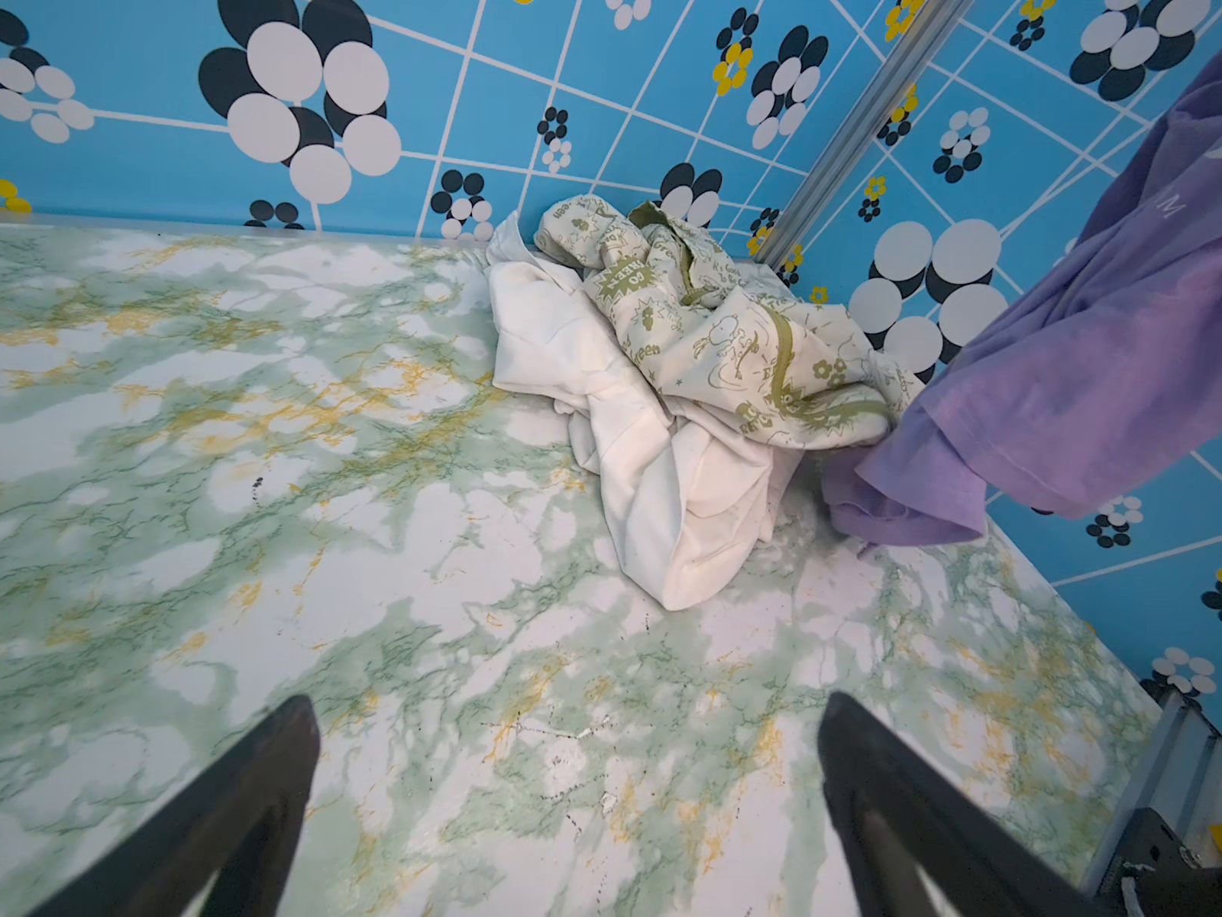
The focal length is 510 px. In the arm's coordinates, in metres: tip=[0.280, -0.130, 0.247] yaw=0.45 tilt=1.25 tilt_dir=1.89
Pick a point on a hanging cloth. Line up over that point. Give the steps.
Hanging cloth: at (1085, 349)
Where the gripper would land: (393, 868)
Gap right in the image ~ 0.319 m
Gap up in the image ~ 0.206 m
Image right, in the arm's axes = (cos(yaw), sin(yaw)) = (cos(0.45), sin(0.45)) = (0.900, 0.435)
Image up, in the arm's axes = (-sin(yaw), cos(yaw)) = (-0.435, 0.900)
Move = gap right * image right + gap up * image up = 0.319 * (0.900, 0.435) + 0.206 * (-0.435, 0.900) = (0.197, 0.324) m
Target = tip + move = (0.280, -0.130) + (0.197, 0.324) = (0.477, 0.194) m
Distance to move = sqrt(0.197**2 + 0.324**2) = 0.379 m
Lined up before the move (within 0.02 m)? 0.379 >= 0.02, so no
